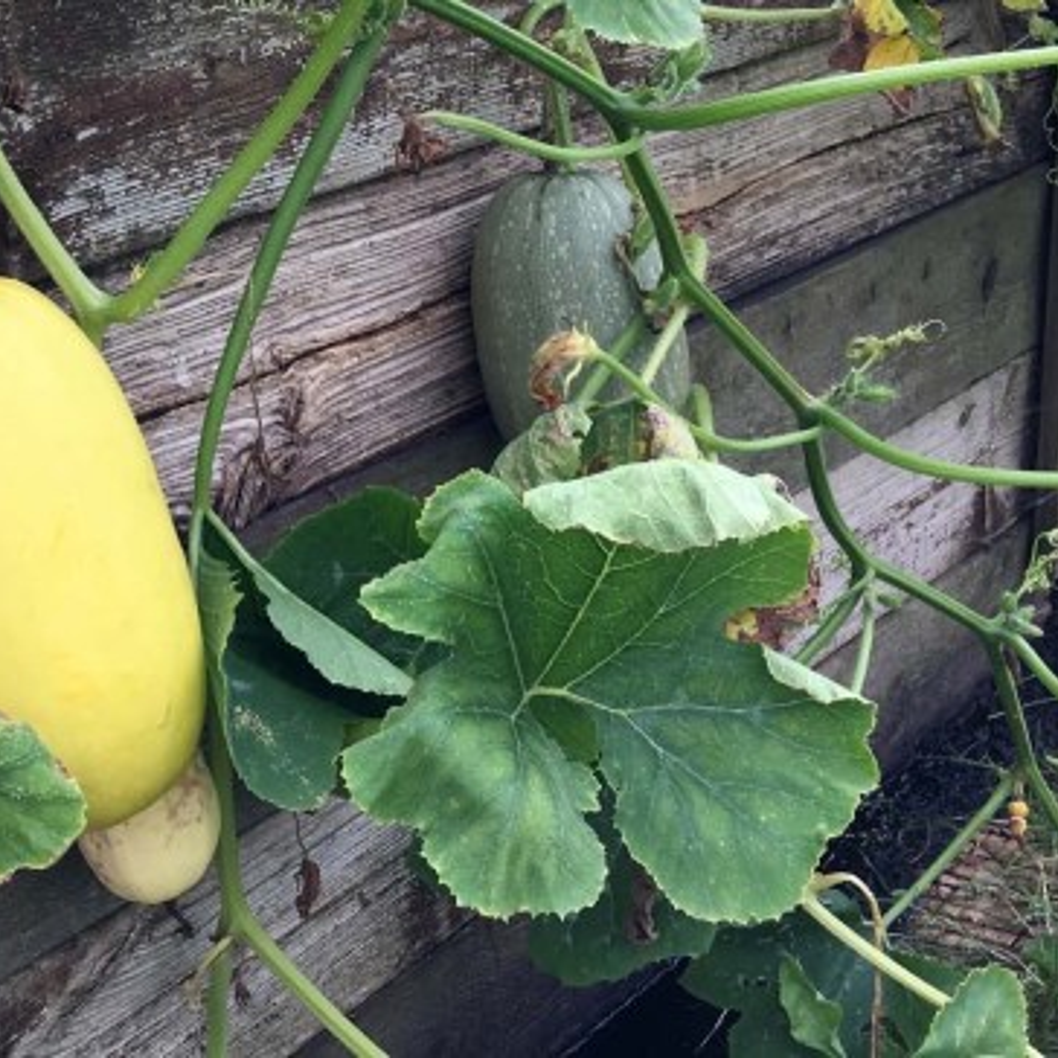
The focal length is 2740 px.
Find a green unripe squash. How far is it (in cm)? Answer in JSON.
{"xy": [556, 283], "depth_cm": 152.1}
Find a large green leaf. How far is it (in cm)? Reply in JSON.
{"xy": [611, 693], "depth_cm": 128.4}
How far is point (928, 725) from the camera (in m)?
2.271
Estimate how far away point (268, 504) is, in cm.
147.9
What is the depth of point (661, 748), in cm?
128.1
